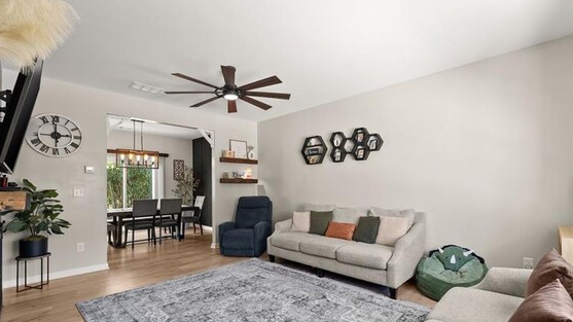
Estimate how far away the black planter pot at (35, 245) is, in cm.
310.5
